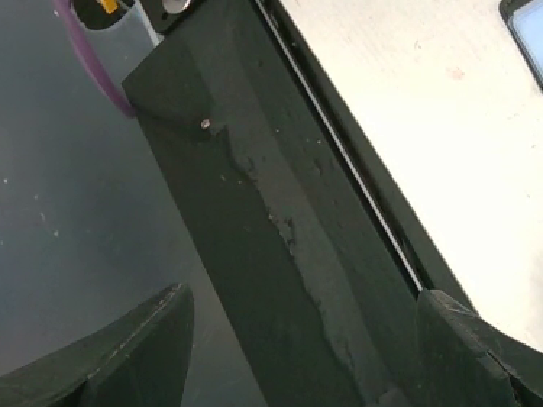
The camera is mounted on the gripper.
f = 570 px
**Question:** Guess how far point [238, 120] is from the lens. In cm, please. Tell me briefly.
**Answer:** Depth: 42.4 cm.

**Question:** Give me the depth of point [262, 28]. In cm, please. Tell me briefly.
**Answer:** Approximately 41.8 cm.

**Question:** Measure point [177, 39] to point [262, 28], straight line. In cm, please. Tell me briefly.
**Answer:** About 8.0 cm apart.

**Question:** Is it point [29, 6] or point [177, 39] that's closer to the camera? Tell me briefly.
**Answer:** Closer: point [177, 39]

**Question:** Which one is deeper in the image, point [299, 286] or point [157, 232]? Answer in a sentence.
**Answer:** I think point [157, 232].

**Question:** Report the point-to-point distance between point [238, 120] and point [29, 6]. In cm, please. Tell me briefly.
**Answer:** About 28.4 cm.

